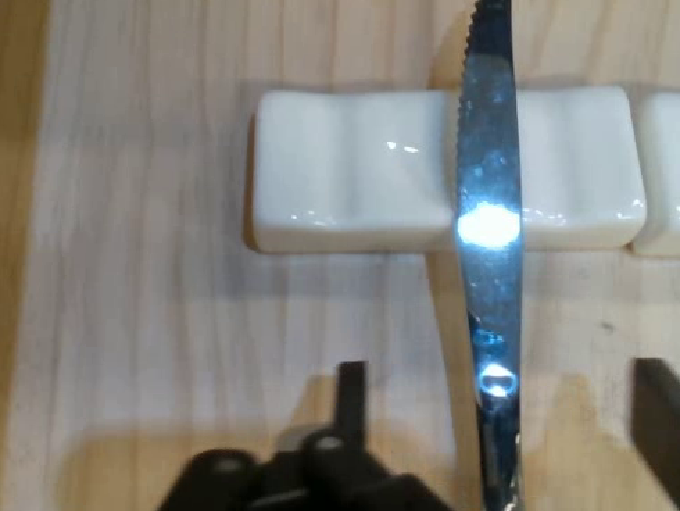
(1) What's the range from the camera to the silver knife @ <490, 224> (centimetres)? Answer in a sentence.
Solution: The silver knife @ <490, 224> sits 22 centimetres from the camera.
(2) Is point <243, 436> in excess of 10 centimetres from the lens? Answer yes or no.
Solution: Yes.
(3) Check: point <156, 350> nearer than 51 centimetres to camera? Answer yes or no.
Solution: Yes.
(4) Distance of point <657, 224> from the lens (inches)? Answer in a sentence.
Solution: From where the picture was taken, point <657, 224> is about 9 inches away.
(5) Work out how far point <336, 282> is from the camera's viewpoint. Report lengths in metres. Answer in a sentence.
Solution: The range from the camera to point <336, 282> is 0.24 metres.
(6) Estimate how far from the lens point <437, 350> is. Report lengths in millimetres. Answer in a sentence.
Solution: Relative to the camera, point <437, 350> sits at a depth of 235 millimetres.
